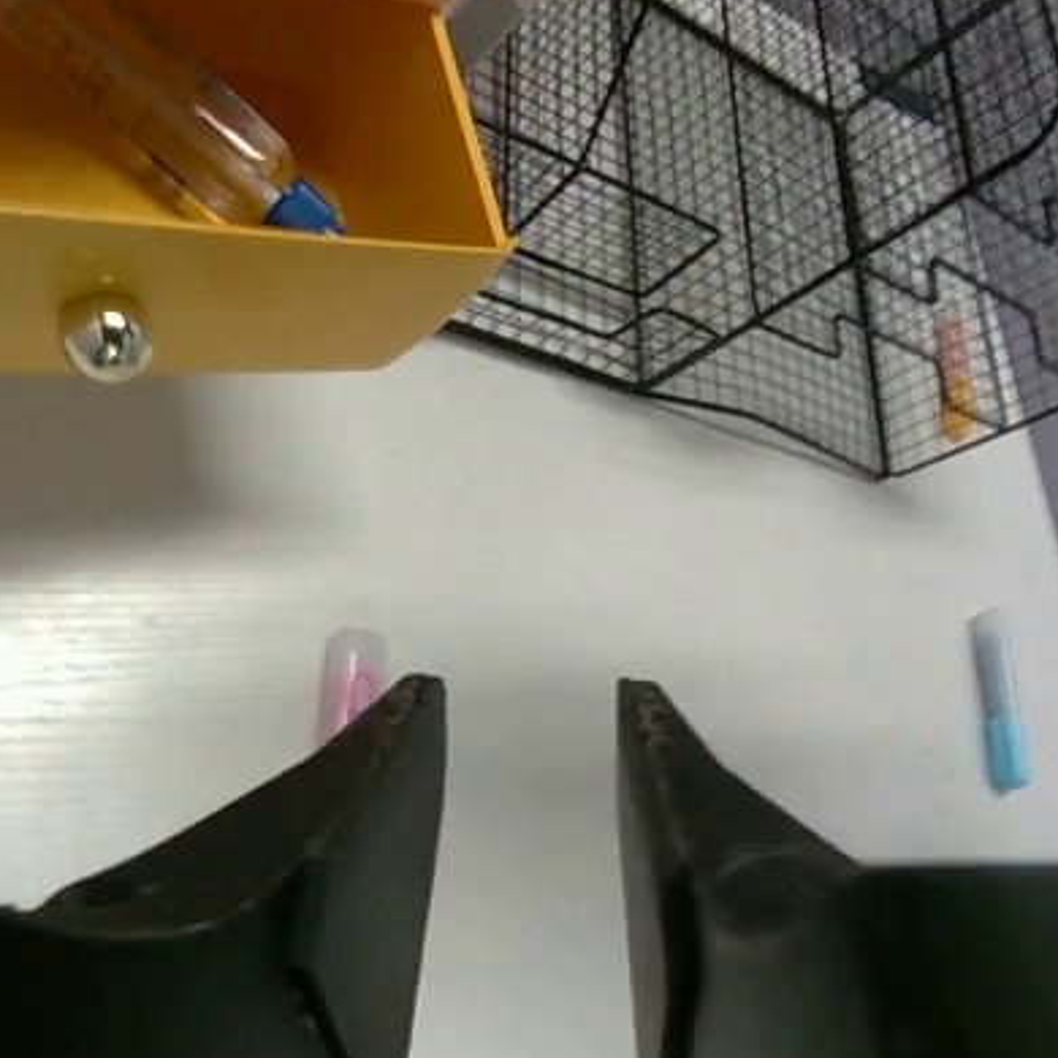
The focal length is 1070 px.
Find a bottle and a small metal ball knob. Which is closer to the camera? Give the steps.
Bottle: pixel (196, 145), depth ≈ 31.8 cm
Small metal ball knob: pixel (107, 340), depth ≈ 26.3 cm
Depths: 26.3 < 31.8
Closer: small metal ball knob
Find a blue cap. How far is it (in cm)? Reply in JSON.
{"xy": [305, 207], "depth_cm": 33.0}
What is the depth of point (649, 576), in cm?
55.2
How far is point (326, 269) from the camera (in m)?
0.284
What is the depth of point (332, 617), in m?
0.438
